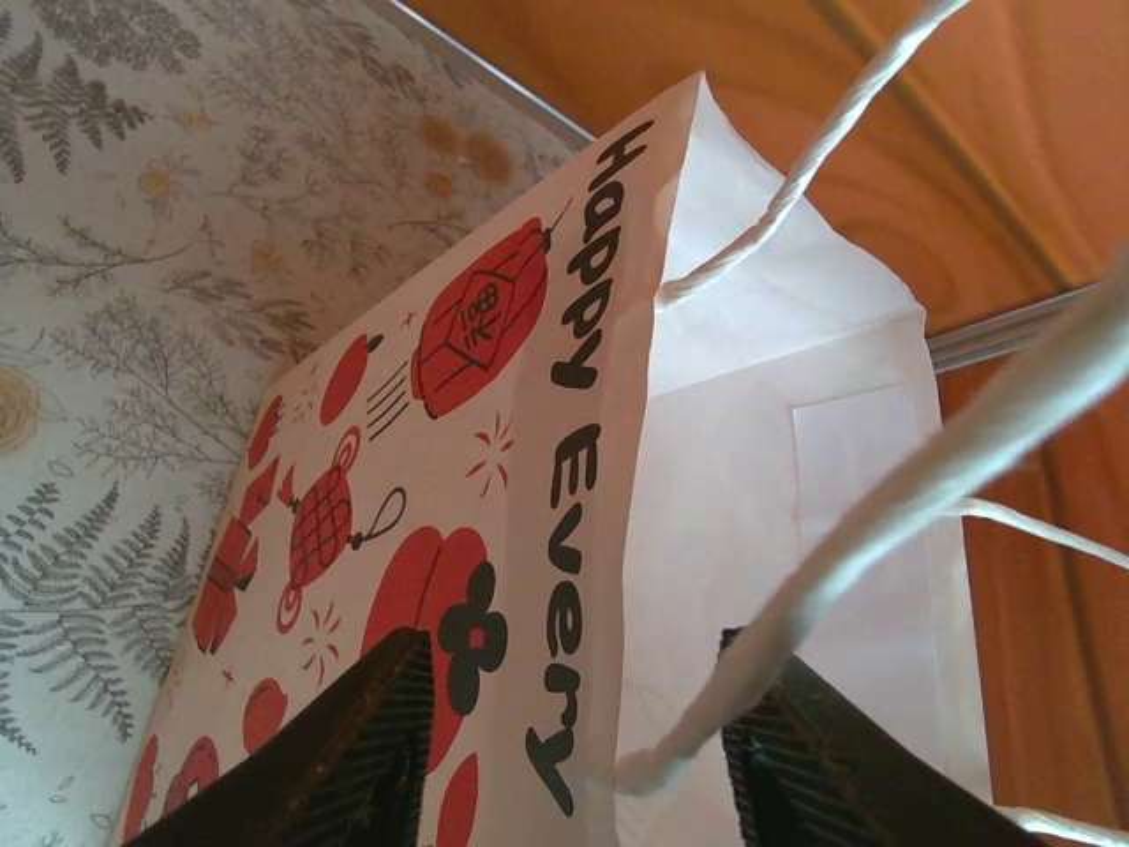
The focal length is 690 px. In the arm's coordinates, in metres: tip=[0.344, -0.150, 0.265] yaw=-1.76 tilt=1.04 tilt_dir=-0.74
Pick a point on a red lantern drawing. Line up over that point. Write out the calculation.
Red lantern drawing: at (323, 533)
Where the gripper would land: (151, 673)
Gap right in the image ≈ 0.015 m
Gap up in the image ≈ 0.040 m
Image right, in the arm's axes = (cos(yaw), sin(yaw)) = (cos(-1.76), sin(-1.76)) = (-0.188, -0.982)
Image up, in the arm's axes = (-sin(yaw), cos(yaw)) = (0.982, -0.188)
Move = gap right × image right + gap up × image up = 0.015 × (-0.188, -0.982) + 0.040 × (0.982, -0.188) = (0.036, -0.022) m
New position = tip + move = (0.344, -0.150) + (0.036, -0.022) = (0.380, -0.172) m
Length of the move = √(0.036² + (-0.022)²) = 0.042 m
Lined up to begin with (within 0.02 m)? 0.042 ≥ 0.02, so no
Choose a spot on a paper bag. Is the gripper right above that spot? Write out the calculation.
Paper bag: at (436, 484)
Where the gripper would land: (151, 673)
Gap right in the image ≈ 0.017 m
Gap up in the image ≈ 0.043 m
Image right, in the arm's axes = (cos(yaw), sin(yaw)) = (cos(-1.76), sin(-1.76)) = (-0.188, -0.982)
Image up, in the arm's axes = (-sin(yaw), cos(yaw)) = (0.982, -0.188)
Move = gap right × image right + gap up × image up = 0.017 × (-0.188, -0.982) + 0.043 × (0.982, -0.188) = (0.039, -0.025) m
New position = tip + move = (0.344, -0.150) + (0.039, -0.025) = (0.383, -0.175) m
Length of the move = √(0.039² + (-0.025)²) = 0.046 m
Lined up (within 0.02 m)? 0.046 ≥ 0.02, so no
